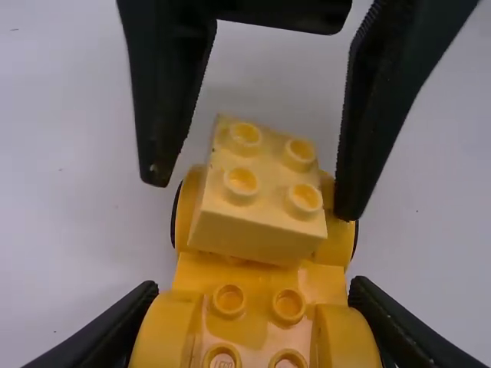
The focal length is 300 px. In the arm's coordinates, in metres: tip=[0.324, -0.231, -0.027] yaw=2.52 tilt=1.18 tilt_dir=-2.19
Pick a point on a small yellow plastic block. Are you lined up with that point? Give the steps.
Small yellow plastic block: at (259, 212)
Going straight down, the gripper lands at: (253, 295)
Gap right in the picture ≈ 0.002 m
Gap up in the picture ≈ 0.006 m
Picture right, in the arm's axes = (cos(yaw), sin(yaw)) = (cos(2.52), sin(2.52)) = (-0.813, 0.582)
Picture up, in the arm's axes = (-sin(yaw), cos(yaw)) = (-0.582, -0.813)
Move = gap right × picture right + gap up × picture up = 0.002 × (-0.813, 0.582) + 0.006 × (-0.582, -0.813) = (-0.005, -0.004) m
Goal = tip + move = (0.324, -0.231) + (-0.005, -0.004) = (0.319, -0.235) m
Length of the move = √((-0.005)² + (-0.004)²) = 0.006 m
Lined up (within 0.02 m)? 0.006 < 0.02, so yes
